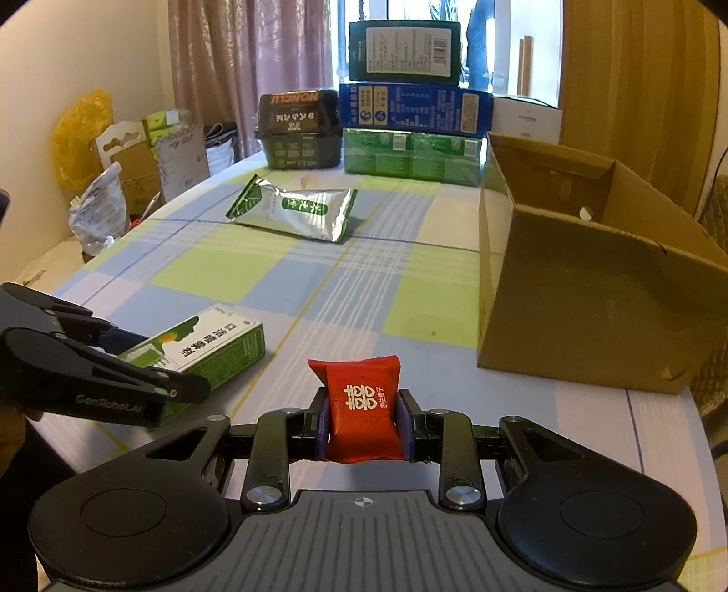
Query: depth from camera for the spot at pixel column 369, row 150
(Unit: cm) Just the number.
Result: 60.0
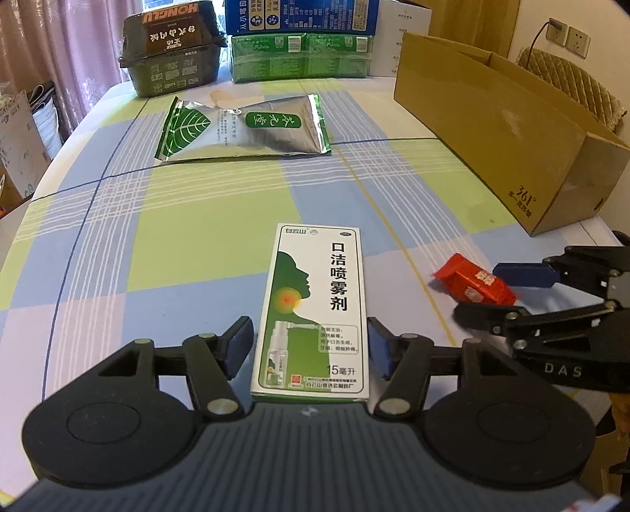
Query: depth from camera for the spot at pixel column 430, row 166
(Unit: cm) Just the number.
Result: 32.0
